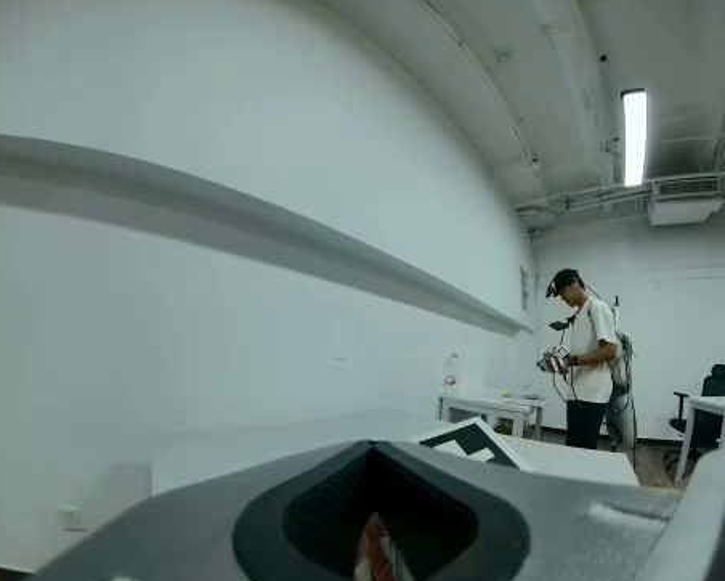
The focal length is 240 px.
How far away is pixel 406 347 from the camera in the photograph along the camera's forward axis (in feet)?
4.27

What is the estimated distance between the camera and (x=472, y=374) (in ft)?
5.86

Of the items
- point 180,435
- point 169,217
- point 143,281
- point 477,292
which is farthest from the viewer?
point 477,292

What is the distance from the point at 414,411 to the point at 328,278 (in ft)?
2.97

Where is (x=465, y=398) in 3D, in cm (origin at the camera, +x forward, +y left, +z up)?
(132.4, -64.0, -65.9)

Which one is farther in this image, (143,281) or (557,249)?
(557,249)

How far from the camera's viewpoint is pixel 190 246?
69.8 centimetres

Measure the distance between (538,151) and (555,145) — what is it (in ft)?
0.67

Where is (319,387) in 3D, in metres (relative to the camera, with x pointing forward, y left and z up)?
(0.923, 0.175, -0.392)

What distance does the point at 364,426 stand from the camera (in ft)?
2.68

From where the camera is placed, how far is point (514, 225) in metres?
2.66

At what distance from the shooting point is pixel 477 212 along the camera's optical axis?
1881 mm

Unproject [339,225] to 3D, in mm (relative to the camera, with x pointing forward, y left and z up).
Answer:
(926, 89, 252)

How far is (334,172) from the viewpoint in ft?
3.13

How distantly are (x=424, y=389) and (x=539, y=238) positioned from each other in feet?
10.67

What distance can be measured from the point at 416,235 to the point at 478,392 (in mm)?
1283

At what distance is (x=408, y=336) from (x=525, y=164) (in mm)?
2282

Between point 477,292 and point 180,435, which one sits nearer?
point 180,435

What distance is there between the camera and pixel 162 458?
0.37m

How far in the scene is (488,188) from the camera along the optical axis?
219.1 cm

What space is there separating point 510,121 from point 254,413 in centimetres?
258.5

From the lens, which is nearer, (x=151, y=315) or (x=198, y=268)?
(x=151, y=315)

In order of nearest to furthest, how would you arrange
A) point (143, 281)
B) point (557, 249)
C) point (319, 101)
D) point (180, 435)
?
1. point (180, 435)
2. point (143, 281)
3. point (319, 101)
4. point (557, 249)
